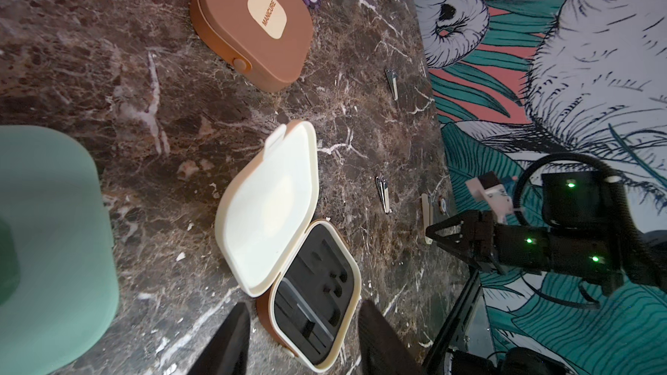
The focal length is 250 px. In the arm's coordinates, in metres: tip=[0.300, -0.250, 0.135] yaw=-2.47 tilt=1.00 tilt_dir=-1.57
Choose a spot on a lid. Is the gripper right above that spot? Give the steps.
Lid: pixel (267, 205)
Going straight down, the gripper lands at: (185, 280)
Gap right in the image ≈ 0.029 m
Gap up in the image ≈ 0.047 m
Image right, in the arm's axes = (cos(yaw), sin(yaw)) = (cos(-2.47), sin(-2.47)) = (-0.783, -0.622)
Image up, in the arm's axes = (-sin(yaw), cos(yaw)) = (0.622, -0.783)
Move = gap right · image right + gap up · image up = 0.029 · (-0.783, -0.622) + 0.047 · (0.622, -0.783) = (0.007, -0.055) m
Target = tip + move = (0.300, -0.250) + (0.007, -0.055) = (0.307, -0.305) m
Distance to move = √(0.007² + (-0.055)²) = 0.055 m
Lined up (within 0.02 m)? 0.055 ≥ 0.02, so no
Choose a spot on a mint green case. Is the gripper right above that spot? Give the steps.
Mint green case: pixel (33, 276)
Going straight down, the gripper lands at: (185, 280)
Gap right in the image ≈ -0.075 m
Gap up in the image ≈ 0.011 m
Image right, in the arm's axes = (cos(yaw), sin(yaw)) = (cos(-2.47), sin(-2.47)) = (-0.783, -0.622)
Image up, in the arm's axes = (-sin(yaw), cos(yaw)) = (0.622, -0.783)
Move = gap right · image right + gap up · image up = -0.075 · (-0.783, -0.622) + 0.011 · (0.622, -0.783) = (0.066, 0.038) m
Target = tip + move = (0.300, -0.250) + (0.066, 0.038) = (0.366, -0.212) m
Distance to move = √(0.066² + 0.038²) = 0.076 m
Lined up (within 0.02 m)? 0.076 ≥ 0.02, so no
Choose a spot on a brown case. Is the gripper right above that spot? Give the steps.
Brown case: pixel (250, 16)
Going straight down, the gripper lands at: (185, 280)
Gap right in the image ≈ 0.021 m
Gap up in the image ≈ 0.202 m
Image right, in the arm's axes = (cos(yaw), sin(yaw)) = (cos(-2.47), sin(-2.47)) = (-0.783, -0.622)
Image up, in the arm's axes = (-sin(yaw), cos(yaw)) = (0.622, -0.783)
Move = gap right · image right + gap up · image up = 0.021 · (-0.783, -0.622) + 0.202 · (0.622, -0.783) = (0.109, -0.171) m
Target = tip + move = (0.300, -0.250) + (0.109, -0.171) = (0.409, -0.421) m
Distance to move = √(0.109² + (-0.171)²) = 0.203 m
Lined up (within 0.02 m)? 0.203 ≥ 0.02, so no
